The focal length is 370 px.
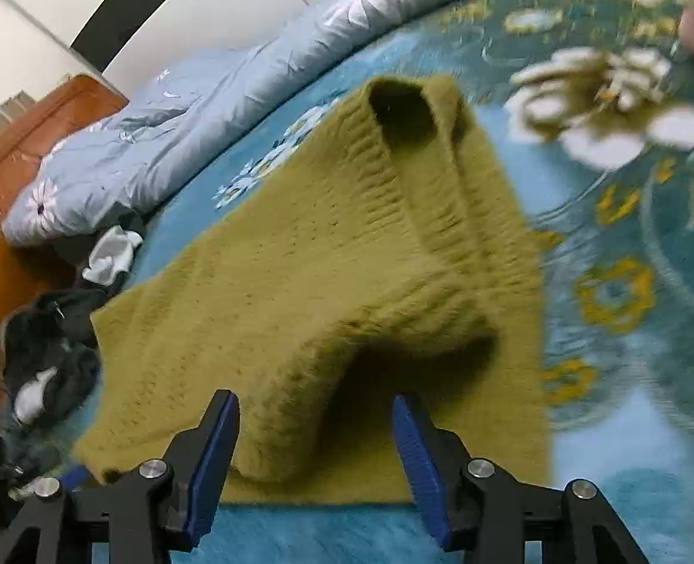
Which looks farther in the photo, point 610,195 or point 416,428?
point 610,195

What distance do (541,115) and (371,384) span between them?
0.683 ft

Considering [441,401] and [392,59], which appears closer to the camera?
[441,401]

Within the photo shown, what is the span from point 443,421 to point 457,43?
1.336 ft

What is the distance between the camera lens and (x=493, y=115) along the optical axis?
0.787ft

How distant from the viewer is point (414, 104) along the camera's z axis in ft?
0.708

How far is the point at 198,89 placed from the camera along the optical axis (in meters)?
0.982

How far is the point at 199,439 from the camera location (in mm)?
83

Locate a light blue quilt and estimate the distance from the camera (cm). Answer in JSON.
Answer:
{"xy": [195, 121], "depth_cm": 70.8}

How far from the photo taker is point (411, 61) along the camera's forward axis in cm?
39.1

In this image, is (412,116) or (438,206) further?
(412,116)

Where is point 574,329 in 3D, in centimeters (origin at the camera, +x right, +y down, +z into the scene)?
(9.7, 1.8, 13.4)

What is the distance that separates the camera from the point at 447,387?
150mm

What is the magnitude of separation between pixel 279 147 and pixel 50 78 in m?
1.764

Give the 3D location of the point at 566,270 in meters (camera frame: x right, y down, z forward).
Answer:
(0.102, -0.007, 0.149)

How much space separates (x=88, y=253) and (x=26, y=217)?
219 millimetres

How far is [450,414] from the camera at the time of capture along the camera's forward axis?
14.4 centimetres

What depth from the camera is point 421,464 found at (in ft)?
0.269
